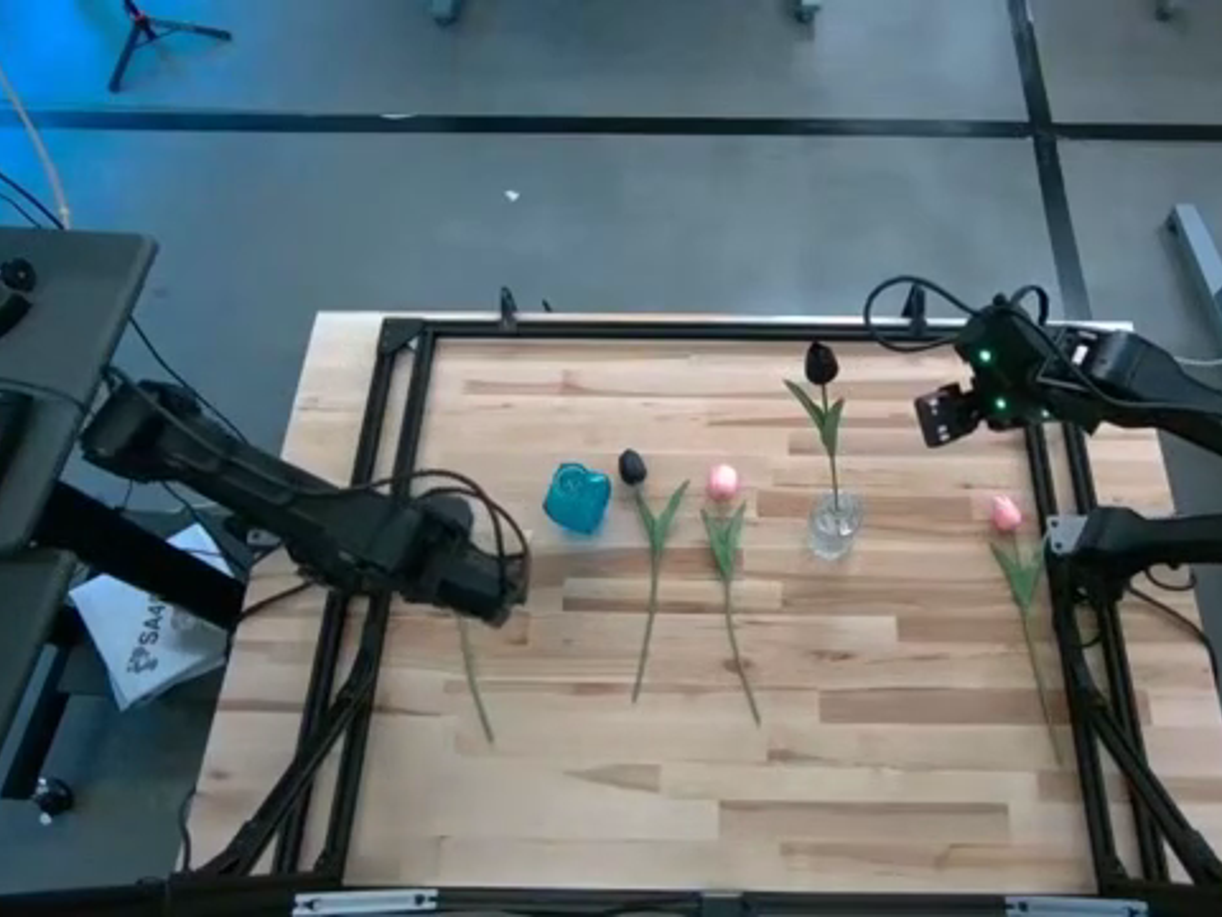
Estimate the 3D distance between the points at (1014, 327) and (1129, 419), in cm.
12.7
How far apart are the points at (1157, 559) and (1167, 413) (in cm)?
24.6
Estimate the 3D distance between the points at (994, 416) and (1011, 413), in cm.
3.4
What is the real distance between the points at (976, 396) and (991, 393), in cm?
2.8
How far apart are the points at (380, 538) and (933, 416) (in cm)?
55.4
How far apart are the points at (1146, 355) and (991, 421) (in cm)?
18.5
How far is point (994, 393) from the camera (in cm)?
83.7
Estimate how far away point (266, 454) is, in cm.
70.2
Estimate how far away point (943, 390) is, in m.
0.857
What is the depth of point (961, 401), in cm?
87.7
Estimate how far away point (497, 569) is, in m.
0.790
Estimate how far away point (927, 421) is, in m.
0.851
